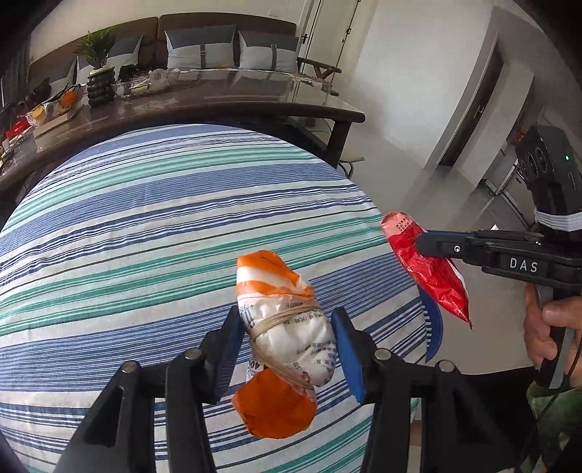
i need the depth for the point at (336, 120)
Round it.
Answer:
0.67 metres
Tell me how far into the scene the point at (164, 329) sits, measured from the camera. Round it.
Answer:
0.15 metres
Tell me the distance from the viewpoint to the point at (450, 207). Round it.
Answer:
1.53 metres
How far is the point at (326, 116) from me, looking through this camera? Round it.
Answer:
0.59 metres
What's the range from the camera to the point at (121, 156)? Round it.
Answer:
0.29 metres
